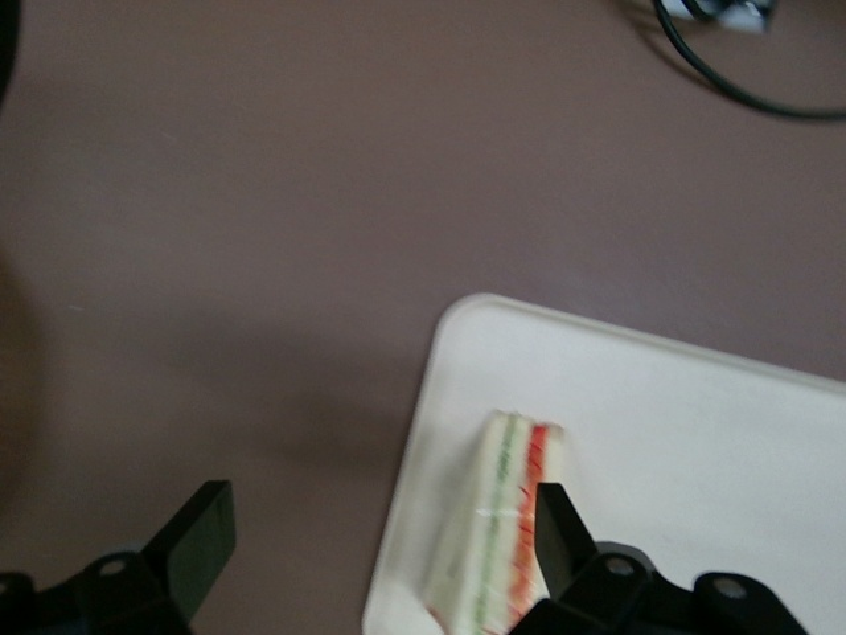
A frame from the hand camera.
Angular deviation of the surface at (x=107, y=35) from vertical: 90°
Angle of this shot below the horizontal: 86°
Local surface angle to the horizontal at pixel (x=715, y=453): 0°
